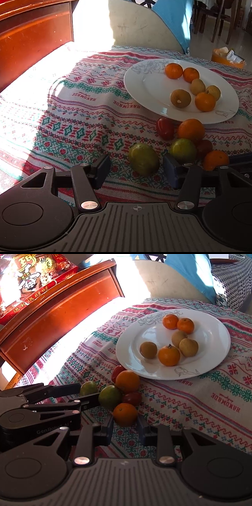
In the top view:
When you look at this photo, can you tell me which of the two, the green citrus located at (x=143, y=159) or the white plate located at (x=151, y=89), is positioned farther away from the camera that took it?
the white plate
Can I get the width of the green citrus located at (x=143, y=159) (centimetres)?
around 2.8 cm
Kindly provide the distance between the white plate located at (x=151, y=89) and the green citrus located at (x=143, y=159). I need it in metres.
around 0.145 m
